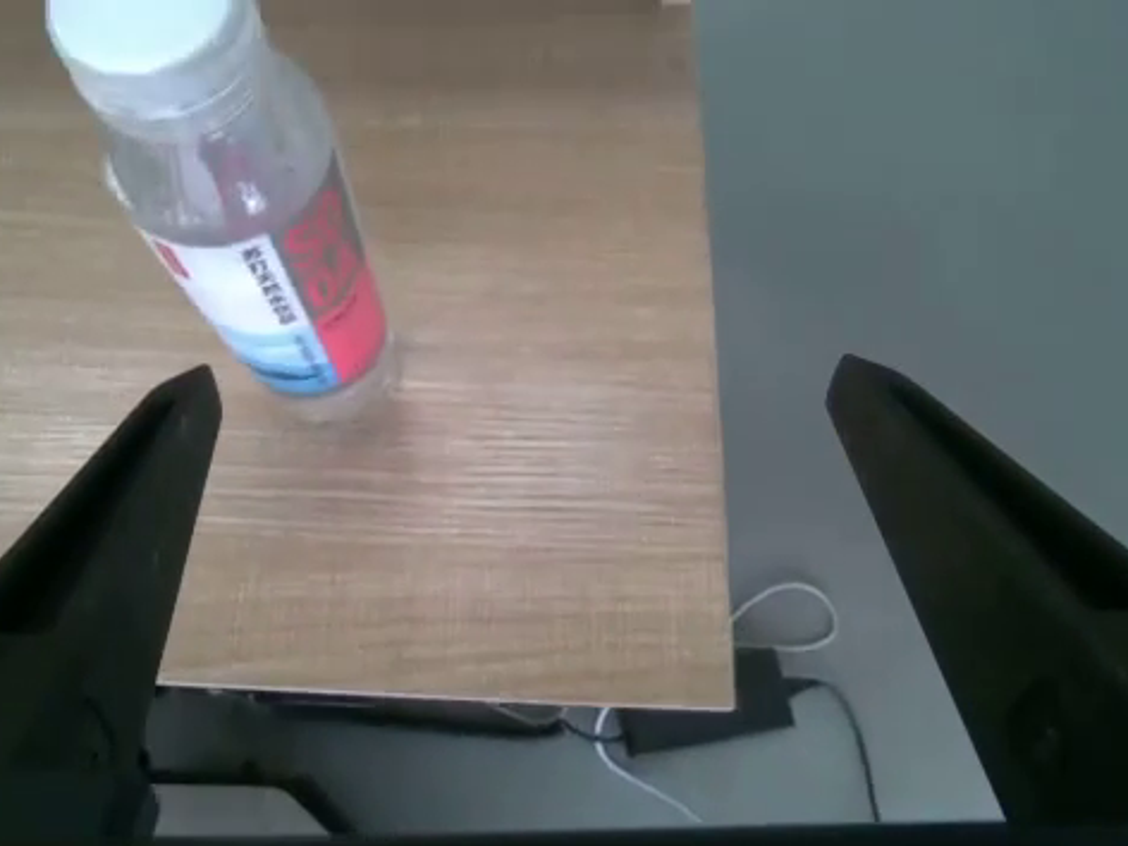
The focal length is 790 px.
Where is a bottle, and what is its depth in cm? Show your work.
Position in the image: (225, 170)
Edges: (141, 231), (337, 154)
Apparent size = √((337 − 141)² + (231 − 154)²) = 211 px
True size ≈ 5.1 cm
Distance = focal length × true size ÷ apparent size = 790 × 5.1 ÷ 211 = 19.1 cm
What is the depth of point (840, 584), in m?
1.023
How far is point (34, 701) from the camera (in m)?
0.067
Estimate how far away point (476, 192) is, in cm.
36.8
